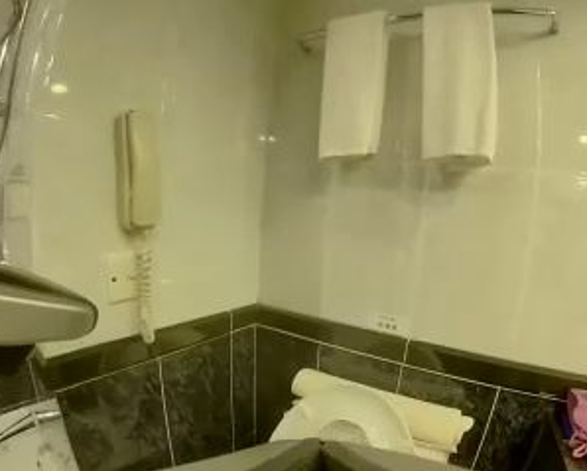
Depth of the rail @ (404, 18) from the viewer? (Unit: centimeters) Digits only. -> 59.9
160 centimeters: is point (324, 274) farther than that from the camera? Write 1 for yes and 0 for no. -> 0
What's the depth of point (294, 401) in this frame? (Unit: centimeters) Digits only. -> 80.7
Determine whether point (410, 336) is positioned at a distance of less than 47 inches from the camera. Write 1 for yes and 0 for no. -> 1
